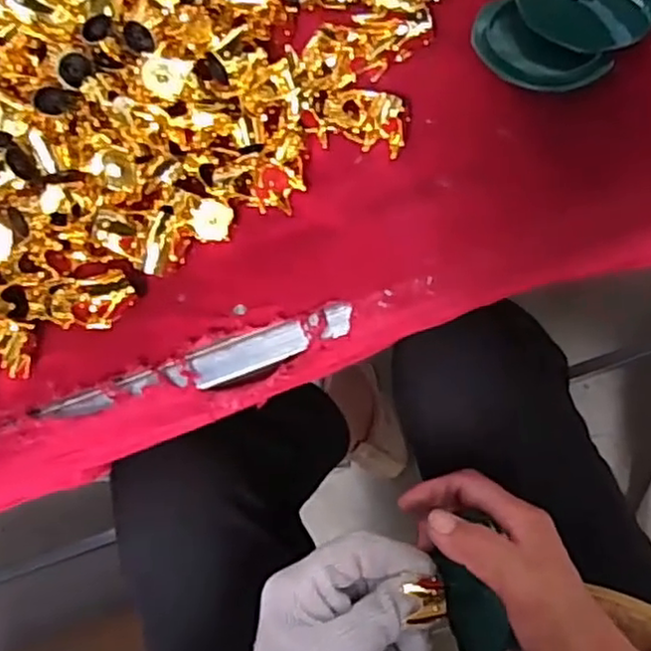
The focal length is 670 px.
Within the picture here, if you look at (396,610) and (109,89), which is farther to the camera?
(109,89)

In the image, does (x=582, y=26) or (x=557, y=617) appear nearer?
(x=557, y=617)

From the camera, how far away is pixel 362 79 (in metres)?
0.396

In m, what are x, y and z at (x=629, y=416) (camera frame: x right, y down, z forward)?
(0.452, 0.136, 0.943)

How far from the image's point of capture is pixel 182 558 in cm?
51.5

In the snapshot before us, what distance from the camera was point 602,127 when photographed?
0.351 meters

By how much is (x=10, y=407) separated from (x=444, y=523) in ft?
0.876

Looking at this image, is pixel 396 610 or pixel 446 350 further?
pixel 446 350

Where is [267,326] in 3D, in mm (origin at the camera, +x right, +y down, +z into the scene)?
(-30, 1, 384)

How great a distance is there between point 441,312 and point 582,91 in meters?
0.143

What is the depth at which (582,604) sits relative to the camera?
1.074 feet

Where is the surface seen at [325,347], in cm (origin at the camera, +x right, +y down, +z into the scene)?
(0.2, 1.3, 37.6)

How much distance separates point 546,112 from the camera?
36.6 cm

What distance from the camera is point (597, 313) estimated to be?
1.105m

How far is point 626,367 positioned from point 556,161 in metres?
0.678

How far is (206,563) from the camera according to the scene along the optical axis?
0.523 m

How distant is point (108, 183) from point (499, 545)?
0.292 metres

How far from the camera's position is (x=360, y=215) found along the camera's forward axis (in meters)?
0.382

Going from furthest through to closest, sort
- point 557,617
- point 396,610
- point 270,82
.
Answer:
1. point 270,82
2. point 396,610
3. point 557,617

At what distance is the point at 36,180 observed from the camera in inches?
16.43

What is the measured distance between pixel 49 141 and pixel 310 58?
0.158 m

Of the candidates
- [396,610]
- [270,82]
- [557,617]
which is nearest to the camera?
[557,617]

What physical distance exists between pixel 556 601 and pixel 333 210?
23.9 cm
